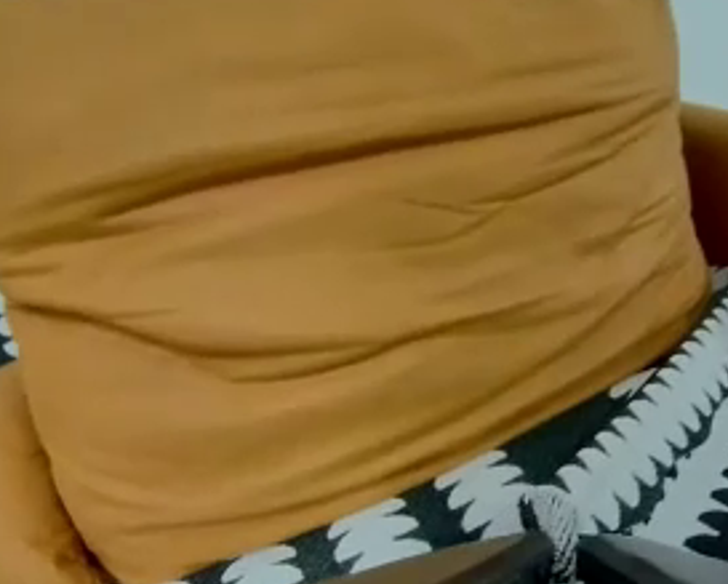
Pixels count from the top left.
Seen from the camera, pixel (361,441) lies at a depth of 20.5cm.
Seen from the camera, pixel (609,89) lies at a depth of 21.2cm.
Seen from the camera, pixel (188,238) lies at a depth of 19.9cm.
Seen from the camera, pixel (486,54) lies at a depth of 20.2cm.
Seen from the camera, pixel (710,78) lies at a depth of 45.0cm.
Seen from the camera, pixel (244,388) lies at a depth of 20.1cm.
